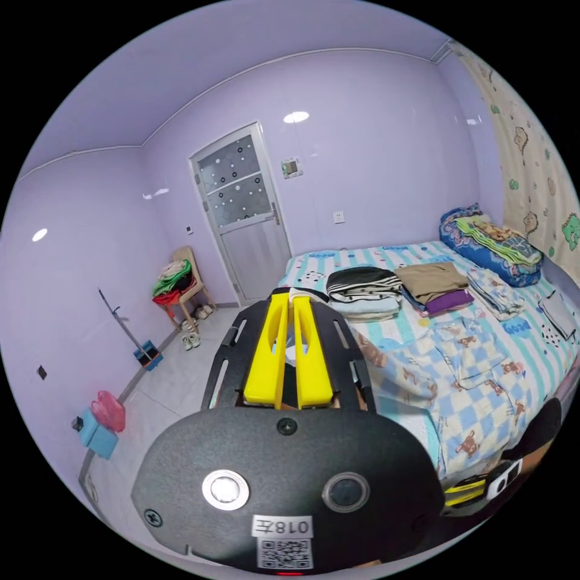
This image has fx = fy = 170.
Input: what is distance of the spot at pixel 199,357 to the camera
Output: 1.39 metres.
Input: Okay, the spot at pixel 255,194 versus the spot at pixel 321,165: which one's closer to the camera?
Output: The spot at pixel 321,165.
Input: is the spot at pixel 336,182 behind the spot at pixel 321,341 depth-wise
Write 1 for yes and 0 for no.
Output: 1
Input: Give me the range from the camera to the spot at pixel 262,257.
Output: 1.65 metres.
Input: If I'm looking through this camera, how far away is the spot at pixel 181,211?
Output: 1.52 metres.
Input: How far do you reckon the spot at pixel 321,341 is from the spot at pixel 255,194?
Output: 1.57 metres.
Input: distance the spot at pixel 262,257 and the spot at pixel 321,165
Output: 0.99 metres.
